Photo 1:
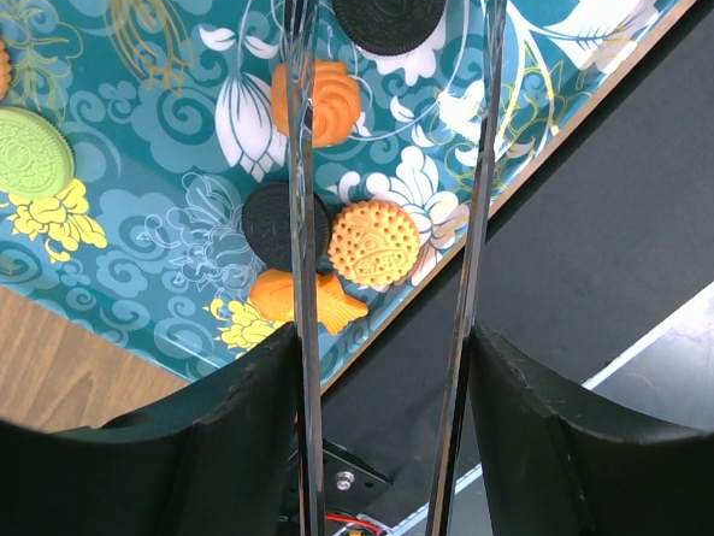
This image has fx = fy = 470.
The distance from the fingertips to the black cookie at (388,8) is 131 millimeters.
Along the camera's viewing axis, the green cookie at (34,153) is 223 millimeters out.
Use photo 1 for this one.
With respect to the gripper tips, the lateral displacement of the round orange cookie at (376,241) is 5 millimeters left.
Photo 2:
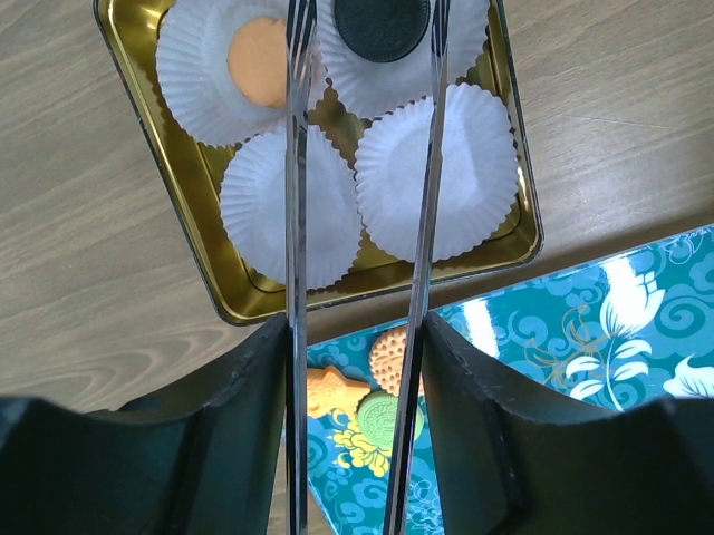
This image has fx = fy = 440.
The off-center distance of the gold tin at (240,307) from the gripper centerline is 63 millimeters left.
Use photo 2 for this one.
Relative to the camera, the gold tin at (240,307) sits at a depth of 237 millimeters.
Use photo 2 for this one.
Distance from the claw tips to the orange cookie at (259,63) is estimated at 148 millimeters.
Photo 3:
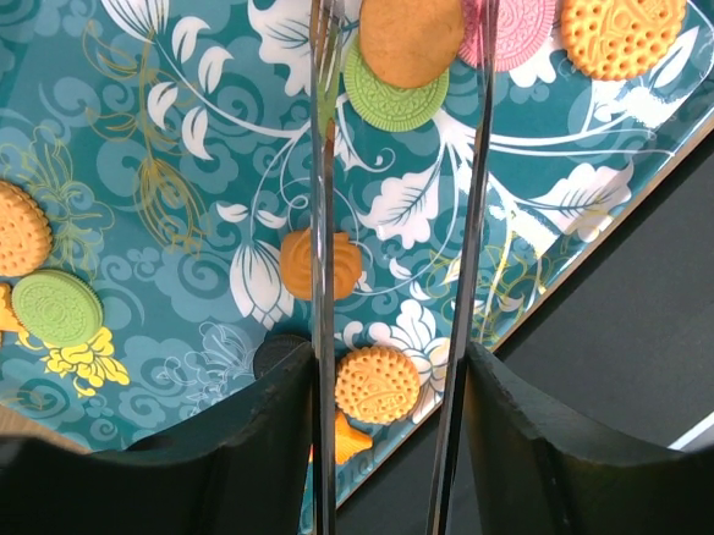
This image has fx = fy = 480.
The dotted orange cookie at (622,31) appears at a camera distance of 190 millimeters.
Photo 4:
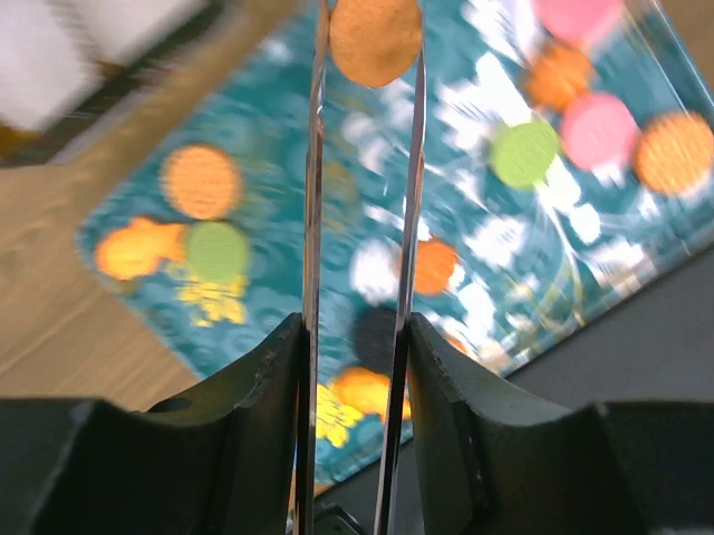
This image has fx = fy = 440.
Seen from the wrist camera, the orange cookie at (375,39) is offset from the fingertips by 9 millimeters right.
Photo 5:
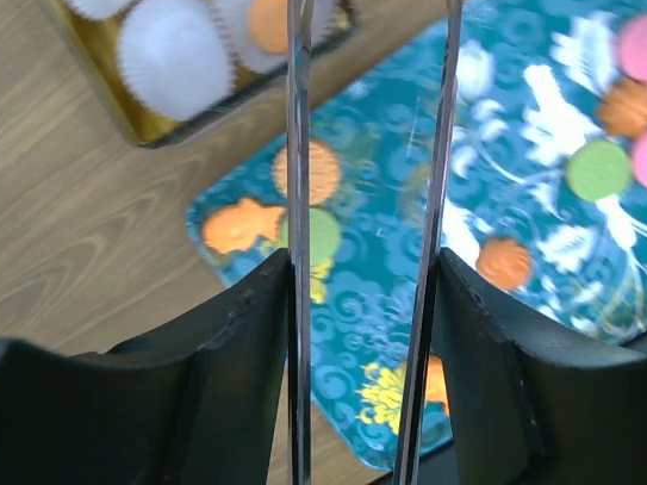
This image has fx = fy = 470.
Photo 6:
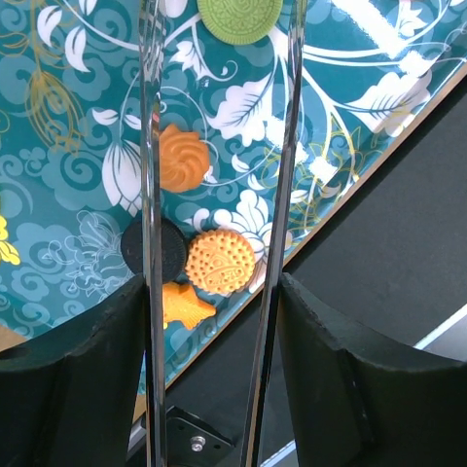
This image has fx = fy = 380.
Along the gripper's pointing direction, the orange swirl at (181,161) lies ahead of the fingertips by 101 millimeters.
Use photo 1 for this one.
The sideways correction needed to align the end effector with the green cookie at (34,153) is 168 millimeters left.
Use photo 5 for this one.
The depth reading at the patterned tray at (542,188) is 341 millimeters.
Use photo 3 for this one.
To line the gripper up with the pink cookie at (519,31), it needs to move 53 millimeters right.
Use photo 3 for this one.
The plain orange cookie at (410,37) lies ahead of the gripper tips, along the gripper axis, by 116 millimeters.
